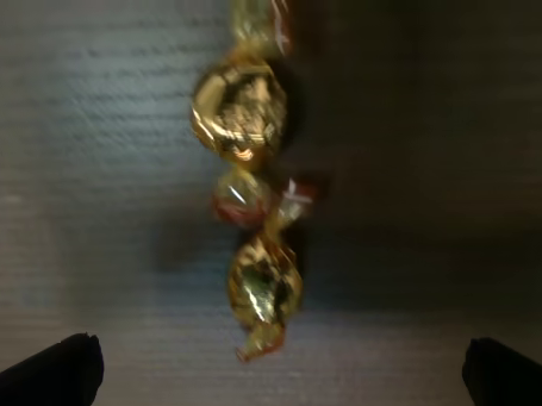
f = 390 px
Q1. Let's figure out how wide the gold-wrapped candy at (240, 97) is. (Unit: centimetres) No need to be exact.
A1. Around 2 cm, I'd say.

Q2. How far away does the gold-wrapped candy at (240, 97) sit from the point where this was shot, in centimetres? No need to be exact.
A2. I'd estimate 9 cm.

